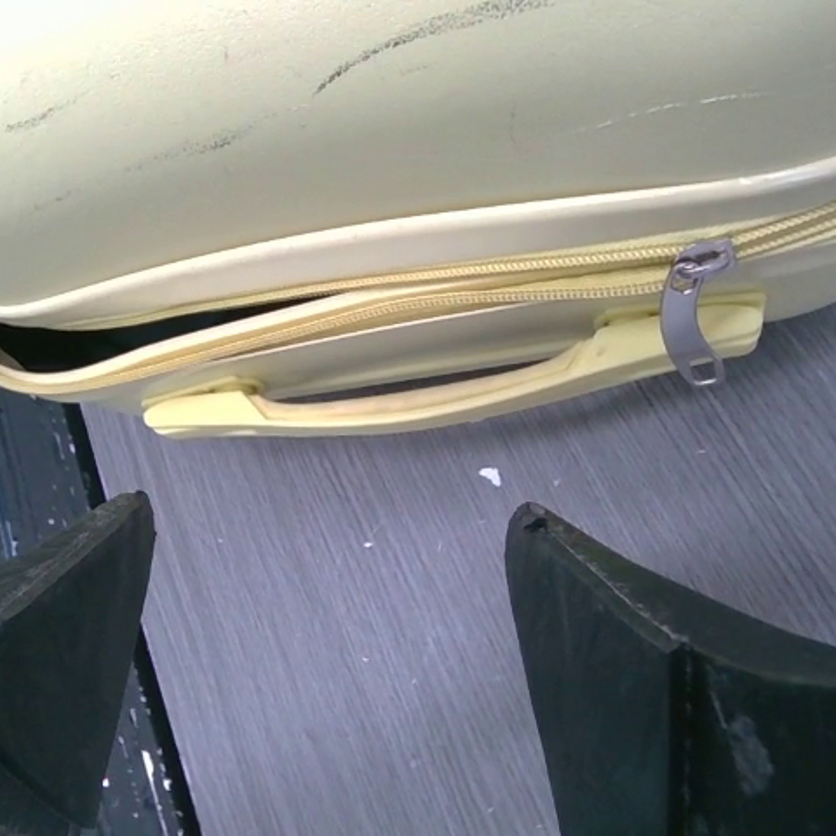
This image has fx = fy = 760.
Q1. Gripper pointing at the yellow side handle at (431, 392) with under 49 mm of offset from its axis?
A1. Nope.

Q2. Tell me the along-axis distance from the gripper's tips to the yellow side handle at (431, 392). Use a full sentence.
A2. In the pointing direction, the distance still to close between the jaws and the yellow side handle at (431, 392) is 89 mm.

